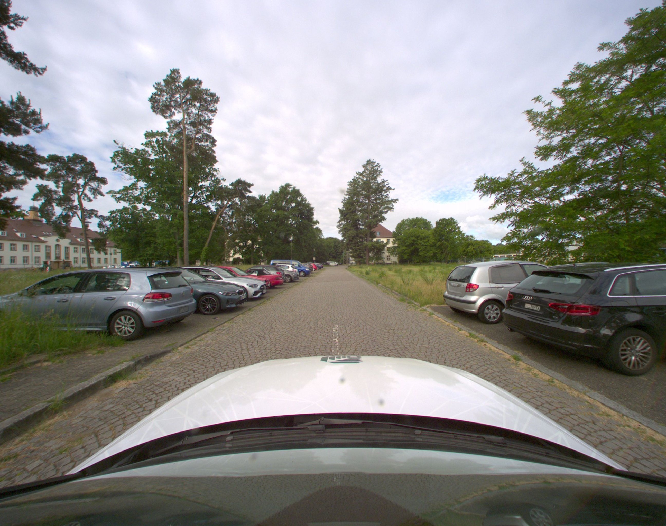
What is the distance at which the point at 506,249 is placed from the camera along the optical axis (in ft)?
36.9

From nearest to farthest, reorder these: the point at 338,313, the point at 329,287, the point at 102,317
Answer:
the point at 102,317 < the point at 338,313 < the point at 329,287

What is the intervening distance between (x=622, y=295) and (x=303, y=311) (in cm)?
665

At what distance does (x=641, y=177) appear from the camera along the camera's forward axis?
6176 mm

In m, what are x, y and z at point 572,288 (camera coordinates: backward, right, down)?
(-3.62, 3.41, 0.39)

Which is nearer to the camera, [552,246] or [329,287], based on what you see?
[552,246]

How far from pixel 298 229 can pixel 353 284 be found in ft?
212

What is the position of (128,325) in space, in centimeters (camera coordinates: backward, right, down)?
(-517, -434, 130)

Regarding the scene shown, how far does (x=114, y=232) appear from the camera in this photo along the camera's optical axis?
64449 millimetres

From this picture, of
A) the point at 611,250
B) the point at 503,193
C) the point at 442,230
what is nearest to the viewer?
the point at 611,250

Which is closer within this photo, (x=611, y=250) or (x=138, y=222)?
(x=611, y=250)

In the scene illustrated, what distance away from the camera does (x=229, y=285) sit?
27.1 ft

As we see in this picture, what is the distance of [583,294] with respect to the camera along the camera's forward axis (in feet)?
11.2

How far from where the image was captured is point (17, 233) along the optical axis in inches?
3039

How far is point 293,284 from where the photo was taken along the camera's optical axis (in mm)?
18209

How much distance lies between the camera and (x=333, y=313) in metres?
7.44

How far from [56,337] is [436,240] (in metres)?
63.6

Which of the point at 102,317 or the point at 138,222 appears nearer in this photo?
the point at 102,317

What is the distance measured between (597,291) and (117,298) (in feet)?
27.2

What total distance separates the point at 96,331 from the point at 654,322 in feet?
30.4

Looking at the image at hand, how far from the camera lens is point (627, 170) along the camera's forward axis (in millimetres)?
6275

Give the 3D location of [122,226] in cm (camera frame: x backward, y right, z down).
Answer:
(-6206, -5354, -871)

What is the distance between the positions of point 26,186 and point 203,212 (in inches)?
1943
